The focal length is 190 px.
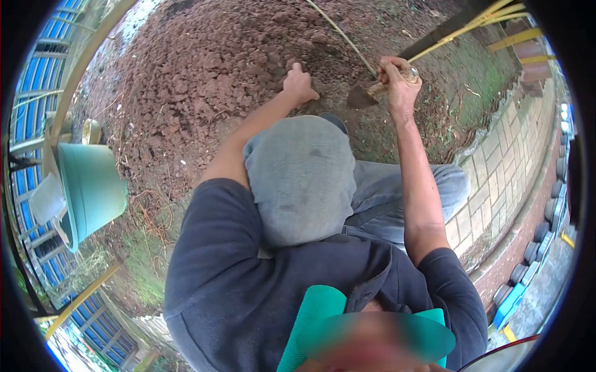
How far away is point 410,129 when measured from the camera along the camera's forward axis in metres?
0.279

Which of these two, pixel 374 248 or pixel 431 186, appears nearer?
pixel 374 248

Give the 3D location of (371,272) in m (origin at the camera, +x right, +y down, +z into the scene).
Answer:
(0.092, 0.104, 0.189)

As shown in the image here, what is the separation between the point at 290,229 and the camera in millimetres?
202

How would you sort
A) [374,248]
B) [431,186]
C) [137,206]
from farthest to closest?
[137,206]
[431,186]
[374,248]

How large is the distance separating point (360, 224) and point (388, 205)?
0.082 meters

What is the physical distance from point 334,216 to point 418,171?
192 millimetres

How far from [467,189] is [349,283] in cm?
41.9

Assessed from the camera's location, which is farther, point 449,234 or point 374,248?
point 449,234

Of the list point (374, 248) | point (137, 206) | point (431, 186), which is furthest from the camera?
point (137, 206)

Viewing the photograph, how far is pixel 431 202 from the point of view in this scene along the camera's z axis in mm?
266

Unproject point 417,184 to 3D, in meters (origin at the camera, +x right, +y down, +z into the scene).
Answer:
(0.222, 0.003, 0.281)

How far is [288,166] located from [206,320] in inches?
5.66

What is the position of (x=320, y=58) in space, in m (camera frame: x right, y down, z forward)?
(0.095, -0.401, 0.519)

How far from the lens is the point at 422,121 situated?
48.5 centimetres

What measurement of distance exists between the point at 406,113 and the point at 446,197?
0.726 feet

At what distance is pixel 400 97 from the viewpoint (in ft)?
0.873

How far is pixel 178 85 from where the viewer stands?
510 millimetres

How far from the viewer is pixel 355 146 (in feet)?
1.797

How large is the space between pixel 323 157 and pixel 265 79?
0.471 meters

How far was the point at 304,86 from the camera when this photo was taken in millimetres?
436

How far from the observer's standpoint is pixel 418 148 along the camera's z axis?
0.903 feet
